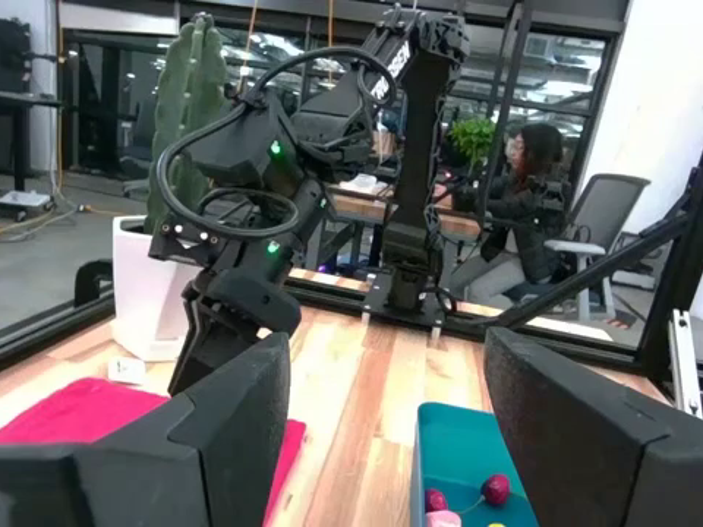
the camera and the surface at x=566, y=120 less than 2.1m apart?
no

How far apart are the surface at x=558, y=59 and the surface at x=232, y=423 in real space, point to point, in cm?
497.5cm

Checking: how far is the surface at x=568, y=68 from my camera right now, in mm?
4279mm

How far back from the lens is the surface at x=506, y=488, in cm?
38.5cm

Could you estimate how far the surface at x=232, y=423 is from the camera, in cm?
6.8cm

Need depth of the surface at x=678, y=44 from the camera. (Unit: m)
3.643m

